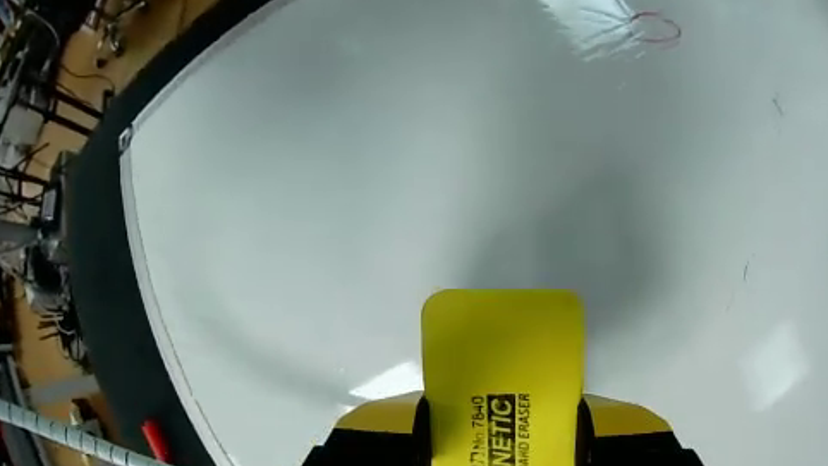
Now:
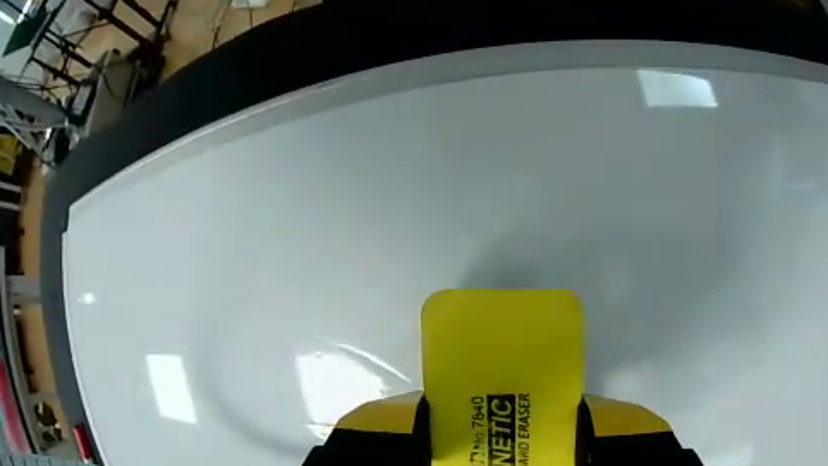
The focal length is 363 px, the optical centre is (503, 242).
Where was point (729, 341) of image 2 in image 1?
[745, 1]
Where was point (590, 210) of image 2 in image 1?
out of view
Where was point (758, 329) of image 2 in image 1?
out of view
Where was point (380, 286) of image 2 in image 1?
out of view
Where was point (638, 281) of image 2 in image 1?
out of view
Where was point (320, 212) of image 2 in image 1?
out of view
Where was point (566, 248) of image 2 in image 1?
out of view
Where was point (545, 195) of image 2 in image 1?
out of view
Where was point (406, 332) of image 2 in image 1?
out of view
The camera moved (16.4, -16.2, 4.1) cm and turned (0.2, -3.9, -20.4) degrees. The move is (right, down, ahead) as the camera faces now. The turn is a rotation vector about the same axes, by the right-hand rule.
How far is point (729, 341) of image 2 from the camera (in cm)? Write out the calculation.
Match in image 1: (745, 1)
Lens distortion: too large to triangulate
Depth ~ 14.5 cm
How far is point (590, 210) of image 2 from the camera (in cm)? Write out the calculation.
Match in image 1: out of view, so can't triangulate
Depth ~ 14.8 cm
